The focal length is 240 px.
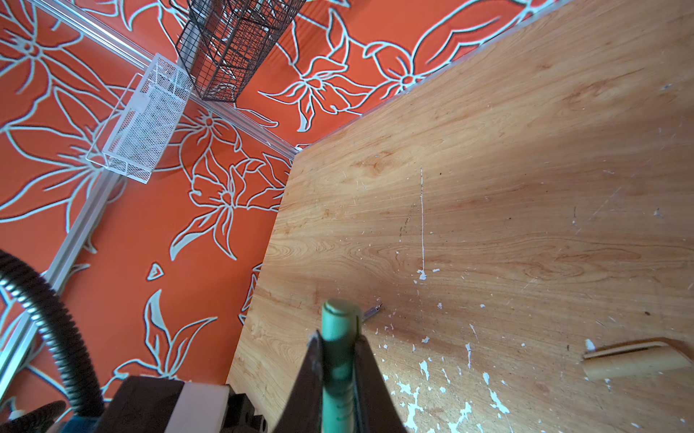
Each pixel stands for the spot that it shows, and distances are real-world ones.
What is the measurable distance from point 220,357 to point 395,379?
59.9 centimetres

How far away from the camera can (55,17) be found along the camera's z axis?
568mm

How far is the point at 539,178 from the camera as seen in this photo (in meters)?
0.28

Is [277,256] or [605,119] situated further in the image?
[277,256]

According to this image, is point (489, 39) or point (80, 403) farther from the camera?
point (489, 39)

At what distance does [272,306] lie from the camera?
627mm

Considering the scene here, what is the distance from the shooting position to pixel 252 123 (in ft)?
2.69

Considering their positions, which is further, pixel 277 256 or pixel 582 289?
pixel 277 256

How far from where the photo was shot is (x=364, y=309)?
1.317ft

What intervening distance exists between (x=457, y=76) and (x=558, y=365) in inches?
16.25

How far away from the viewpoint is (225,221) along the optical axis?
2.478 feet

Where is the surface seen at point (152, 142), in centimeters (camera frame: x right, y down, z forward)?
(-40.4, -13.7, 52.6)

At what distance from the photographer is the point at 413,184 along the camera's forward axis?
41.9cm

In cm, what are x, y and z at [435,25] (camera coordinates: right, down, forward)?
(17.1, -30.7, 43.1)

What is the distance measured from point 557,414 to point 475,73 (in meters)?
0.42

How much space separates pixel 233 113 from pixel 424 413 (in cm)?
84.8

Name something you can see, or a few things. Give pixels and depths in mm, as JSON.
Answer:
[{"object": "green cap", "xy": [338, 360], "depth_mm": 84}]

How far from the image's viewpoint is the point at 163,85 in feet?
1.84
